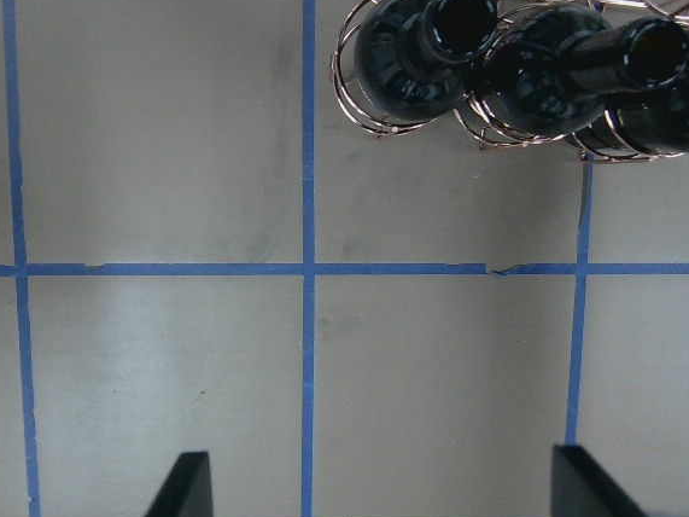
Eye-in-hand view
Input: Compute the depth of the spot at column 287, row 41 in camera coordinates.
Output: 453 mm
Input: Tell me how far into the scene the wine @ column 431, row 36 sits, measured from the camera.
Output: 216 mm
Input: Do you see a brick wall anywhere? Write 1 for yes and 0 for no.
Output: 0
